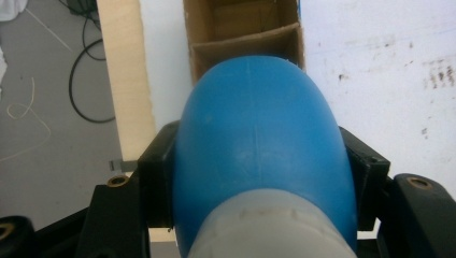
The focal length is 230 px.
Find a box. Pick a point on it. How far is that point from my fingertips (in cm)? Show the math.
Where the fingertips would meet: pixel (248, 144), depth ≈ 11.4 cm
Box: pixel (237, 28), depth ≈ 36.2 cm
Ahead = object depth − fingertip depth = 36.2 − 11.4 = 24.8 cm
Right of the fingertips ≈ 0.4 cm
Down from the fingertips ≈ -16.4 cm
Straight-line distance = √(ahead² + right² + down²) = √(24.8² + 0.4² + (-16.4)²) = 29.7 cm
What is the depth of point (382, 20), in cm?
33.2
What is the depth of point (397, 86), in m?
0.338
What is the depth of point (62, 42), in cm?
115.0
